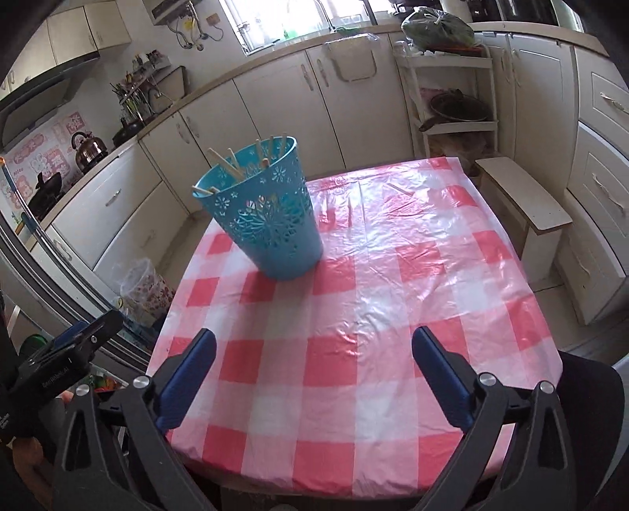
> Does the camera see the spot at pixel (395, 62) from a shorter distance than the spot at pixel (345, 113)? Write 1 for yes and 0 for no.
1
> Given the spot at pixel (260, 116) and the spot at pixel (478, 100), return the one closer to the camera.
the spot at pixel (478, 100)
> Of the spot at pixel (206, 221) and the spot at pixel (235, 311), which one is farther from the camera?
the spot at pixel (206, 221)
> At what distance from the camera does the spot at pixel (363, 229) appear? Measure in cm. Roughly is fine.
35 cm
> what's the real distance the spot at pixel (235, 311) to the spot at pixel (363, 229)
Measure in cm. Roughly is fine.
22 cm
